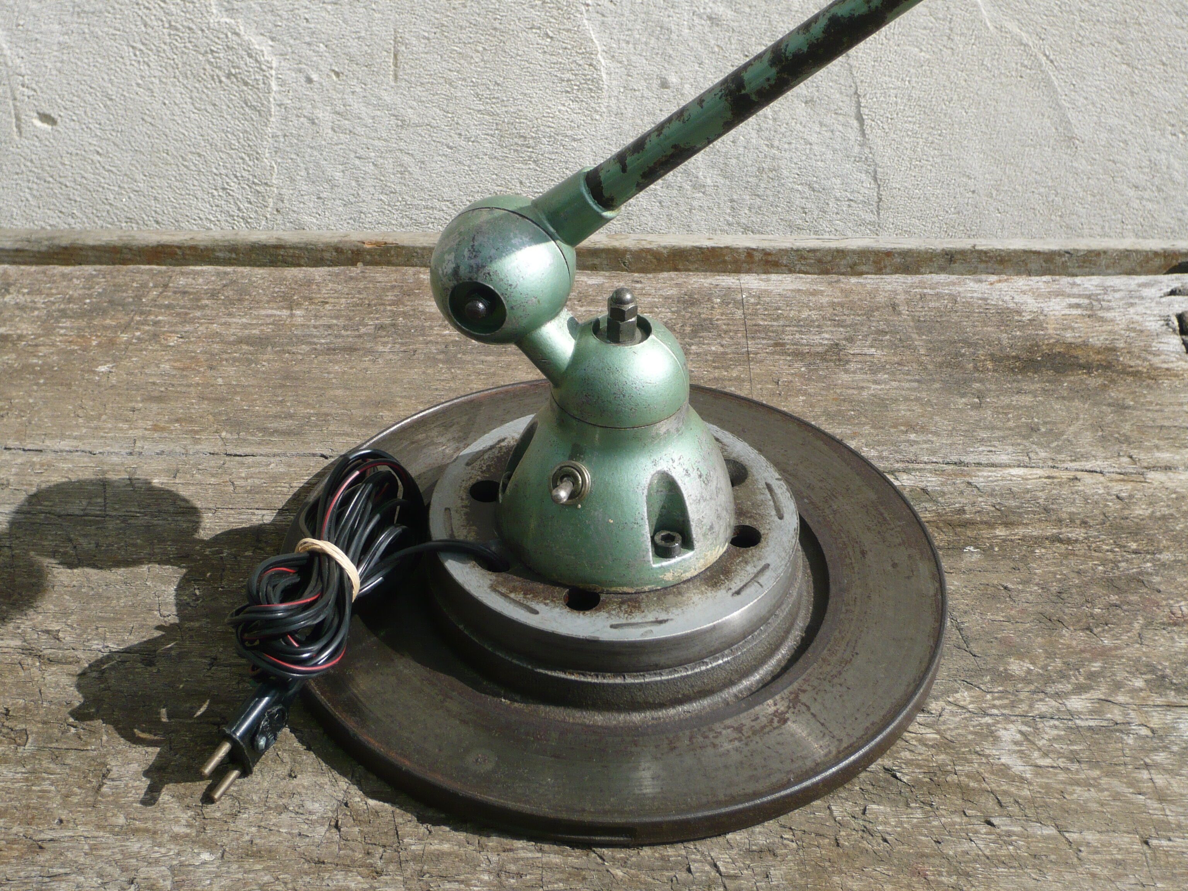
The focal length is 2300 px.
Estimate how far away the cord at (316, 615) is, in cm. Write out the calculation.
Edges: (209, 799), (507, 562)
Actual size ~ 17.9 cm
Size in the image = sqrt((507 - 209)**2 + (799 - 562)**2) = 381 px
Depth = focal length * actual size / size in the image = 2300 * 17.9 / 381 = 108.1 cm
